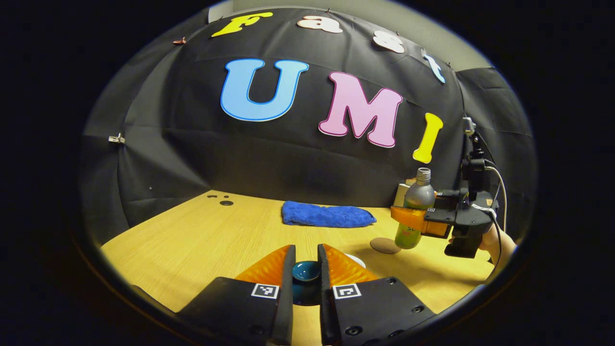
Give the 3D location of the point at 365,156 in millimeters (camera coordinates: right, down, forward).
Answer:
(251, -91, 623)

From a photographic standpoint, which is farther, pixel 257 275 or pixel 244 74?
pixel 244 74

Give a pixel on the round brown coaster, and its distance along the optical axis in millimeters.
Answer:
(385, 245), 340 millimeters

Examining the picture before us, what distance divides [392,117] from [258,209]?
72.5 centimetres

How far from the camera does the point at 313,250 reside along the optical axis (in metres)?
0.31

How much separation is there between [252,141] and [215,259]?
471 millimetres

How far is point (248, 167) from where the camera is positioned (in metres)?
0.58

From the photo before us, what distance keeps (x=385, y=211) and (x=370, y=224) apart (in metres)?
0.24

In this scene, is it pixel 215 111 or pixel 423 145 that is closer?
pixel 215 111

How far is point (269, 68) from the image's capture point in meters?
0.44

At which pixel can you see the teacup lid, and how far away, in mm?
(305,271), 100 mm

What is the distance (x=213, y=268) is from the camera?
0.580ft

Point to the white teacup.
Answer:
(356, 259)

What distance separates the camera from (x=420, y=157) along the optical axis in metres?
0.65

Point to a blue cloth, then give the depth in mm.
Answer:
(326, 216), 498 mm

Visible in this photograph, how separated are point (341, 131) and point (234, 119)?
422 mm

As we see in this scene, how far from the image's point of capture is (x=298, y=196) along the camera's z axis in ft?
2.12

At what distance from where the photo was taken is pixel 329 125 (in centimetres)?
56.2

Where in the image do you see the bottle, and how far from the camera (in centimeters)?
[420,193], 22.9 centimeters

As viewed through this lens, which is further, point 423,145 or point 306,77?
point 423,145

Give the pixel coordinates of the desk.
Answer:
(201, 240)

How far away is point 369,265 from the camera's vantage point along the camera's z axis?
0.839 ft

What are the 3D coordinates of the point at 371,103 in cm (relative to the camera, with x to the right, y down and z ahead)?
(27.4, -34.8, 54.8)
